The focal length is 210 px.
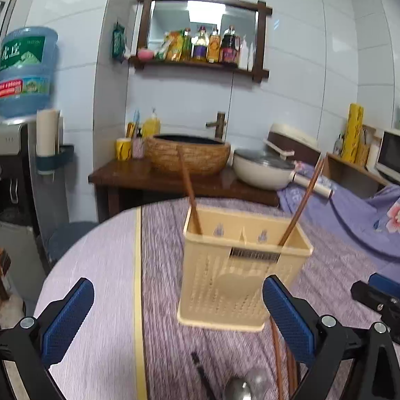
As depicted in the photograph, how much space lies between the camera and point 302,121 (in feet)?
3.732

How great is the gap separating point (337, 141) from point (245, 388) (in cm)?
142.6

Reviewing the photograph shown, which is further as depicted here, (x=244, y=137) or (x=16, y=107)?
(x=244, y=137)

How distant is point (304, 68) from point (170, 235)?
126.8 cm

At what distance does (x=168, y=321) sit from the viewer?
0.262 meters

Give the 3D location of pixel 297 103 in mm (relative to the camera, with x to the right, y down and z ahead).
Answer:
(601, -591, 1095)

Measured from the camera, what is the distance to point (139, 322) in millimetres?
251

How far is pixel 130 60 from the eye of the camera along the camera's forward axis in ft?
3.117

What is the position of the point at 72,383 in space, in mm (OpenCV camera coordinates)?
(-143, 211, 140)

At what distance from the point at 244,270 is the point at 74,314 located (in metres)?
0.176

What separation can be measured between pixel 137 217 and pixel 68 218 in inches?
26.64

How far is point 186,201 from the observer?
25.06 inches

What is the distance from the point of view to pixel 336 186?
811 mm

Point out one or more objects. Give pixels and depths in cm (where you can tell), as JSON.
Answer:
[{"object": "woven-look basin", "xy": [187, 154]}, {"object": "dark wooden counter", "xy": [124, 178], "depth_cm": 79.6}, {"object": "cream perforated plastic utensil holder", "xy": [239, 278], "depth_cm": 21.7}, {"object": "water dispenser", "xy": [6, 178]}, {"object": "white lidded pan", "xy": [262, 169], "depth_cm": 79.9}]

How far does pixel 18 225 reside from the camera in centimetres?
62.2

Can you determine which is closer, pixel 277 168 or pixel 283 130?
pixel 277 168

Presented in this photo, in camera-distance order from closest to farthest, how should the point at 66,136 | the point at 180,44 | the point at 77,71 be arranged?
the point at 77,71 → the point at 66,136 → the point at 180,44

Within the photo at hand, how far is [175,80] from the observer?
1.055m
